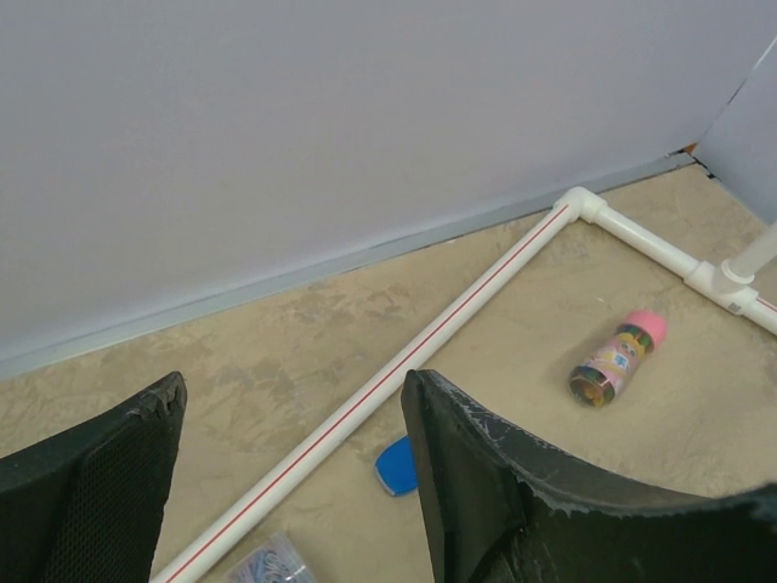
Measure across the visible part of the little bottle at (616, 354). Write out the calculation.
Physical span: about 3.6 cm
Opposite edges: (606, 344), (633, 371)
Span in the image = sqrt((633 - 606)^2 + (371 - 344)^2) = 38 px
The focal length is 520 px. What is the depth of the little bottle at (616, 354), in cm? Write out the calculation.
Distance from the camera = focal length * physical span / span in the image = 520 * 3.6 / 38 = 49.3 cm
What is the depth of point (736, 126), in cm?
73.1
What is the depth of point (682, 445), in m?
0.503
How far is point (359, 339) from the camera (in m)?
0.561
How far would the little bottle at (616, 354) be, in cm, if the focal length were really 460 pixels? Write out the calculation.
Distance from the camera = focal length * physical span / span in the image = 460 * 3.6 / 38 = 43.6 cm
